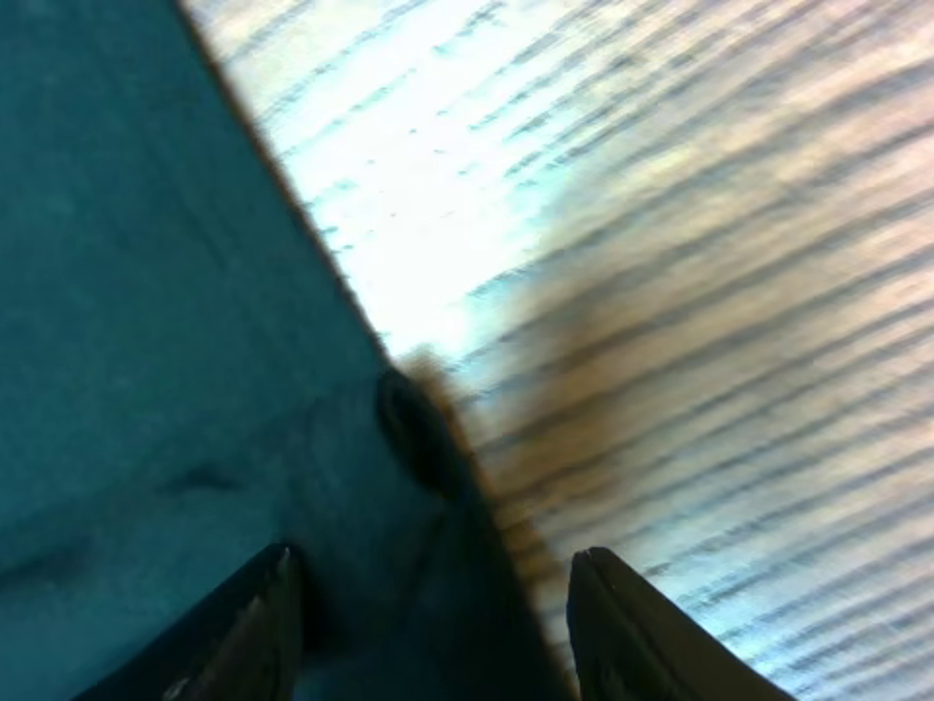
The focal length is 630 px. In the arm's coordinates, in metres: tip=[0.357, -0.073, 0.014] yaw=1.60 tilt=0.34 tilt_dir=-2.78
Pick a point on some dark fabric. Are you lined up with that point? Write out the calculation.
Dark fabric: at (100, 361)
Spot straight below the gripper: (447, 524)
Gap right in the picture: about -0.069 m
Gap up in the picture: about 0.029 m
Picture right, in the arm's axes = (cos(yaw), sin(yaw)) = (cos(1.60), sin(1.60)) = (-0.029, 1.000)
Picture up, in the arm's axes = (-sin(yaw), cos(yaw)) = (-1.000, -0.029)
Move = gap right * picture right + gap up * picture up = -0.069 * (-0.029, 1.000) + 0.029 * (-1.000, -0.029) = (-0.027, -0.070) m
Target = tip + move = (0.357, -0.073) + (-0.027, -0.070) = (0.330, -0.143) m
Length of the move = sqrt((-0.027)^2 + (-0.070)^2) = 0.075 m
Lined up (within 0.02 m)? 0.075 >= 0.02, so no
